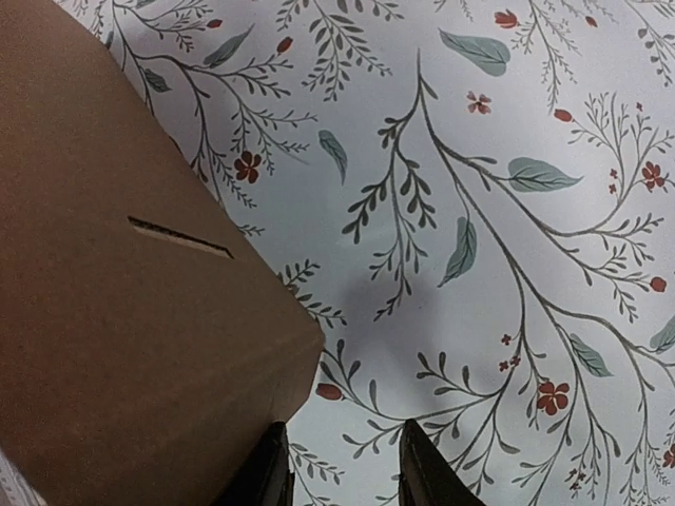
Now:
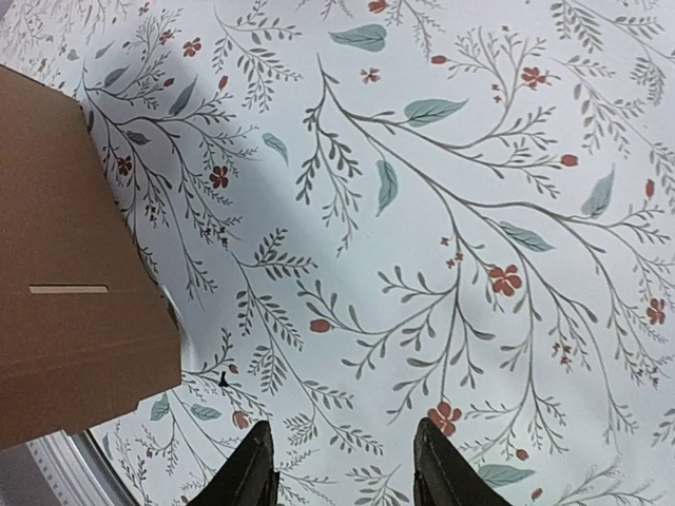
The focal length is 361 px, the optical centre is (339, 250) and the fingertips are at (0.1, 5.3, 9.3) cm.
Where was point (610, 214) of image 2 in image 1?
[671, 352]
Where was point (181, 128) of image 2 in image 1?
[215, 86]
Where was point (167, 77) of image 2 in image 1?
[213, 16]
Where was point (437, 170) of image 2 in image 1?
[525, 252]
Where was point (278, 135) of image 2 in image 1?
[341, 139]
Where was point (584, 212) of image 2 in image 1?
[652, 345]
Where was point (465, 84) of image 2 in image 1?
[584, 158]
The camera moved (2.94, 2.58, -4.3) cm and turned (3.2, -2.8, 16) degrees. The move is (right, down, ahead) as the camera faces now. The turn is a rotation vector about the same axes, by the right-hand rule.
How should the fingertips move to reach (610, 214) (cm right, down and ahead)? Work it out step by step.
In image 1: (671, 352)
Lens distortion: too large to triangulate
Depth ~ 14.3 cm
Right of the camera ~ 13.4 cm
Down from the camera ~ -1.8 cm
Offset = (right, down, depth) - fingertips = (13.4, -1.8, 14.3) - (0.1, 5.3, 9.3) = (13.3, -7.1, 5.0) cm
Between the fingers? no
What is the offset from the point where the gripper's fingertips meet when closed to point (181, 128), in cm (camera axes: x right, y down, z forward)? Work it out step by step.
In image 1: (215, 86)
Lens distortion: too large to triangulate
Depth ~ 20.8 cm
Right of the camera ~ -10.1 cm
Down from the camera ~ -7.9 cm
Offset = (right, down, depth) - fingertips = (-10.1, -7.9, 20.8) - (0.1, 5.3, 9.3) = (-10.2, -13.2, 11.5) cm
Between the fingers? no
